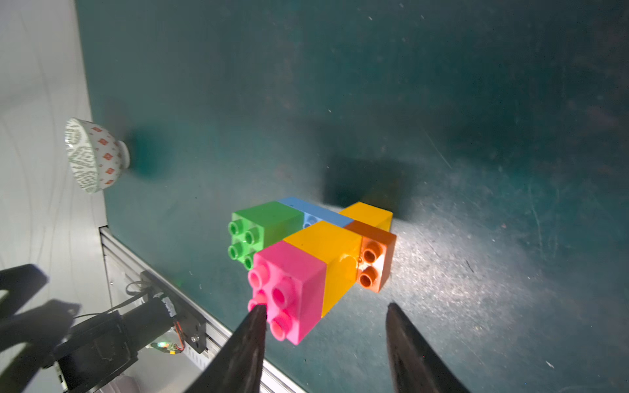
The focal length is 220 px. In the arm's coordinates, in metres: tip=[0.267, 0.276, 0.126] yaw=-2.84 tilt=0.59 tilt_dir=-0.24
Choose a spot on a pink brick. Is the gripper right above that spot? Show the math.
Pink brick: at (289, 289)
Going straight down, the gripper lands at: (356, 273)
Offset right in the picture ~ -0.015 m
Offset up in the picture ~ 0.010 m (measured in the arm's xy plane; from this camera angle, the point appears below the landing spot)
Picture right, in the arm's axes = (cos(yaw), sin(yaw)) = (cos(-2.84), sin(-2.84)) = (-0.955, -0.297)
Picture up, in the arm's axes = (-sin(yaw), cos(yaw)) = (0.297, -0.955)
Move = offset right * picture right + offset up * picture up = -0.015 * (-0.955, -0.297) + 0.010 * (0.297, -0.955) = (0.017, -0.005) m
Goal = tip + move = (0.267, 0.276) + (0.017, -0.005) = (0.284, 0.271) m
Length of the move = sqrt(0.017**2 + (-0.005)**2) = 0.018 m
Lined up (within 0.02 m)? 0.018 < 0.02, so yes
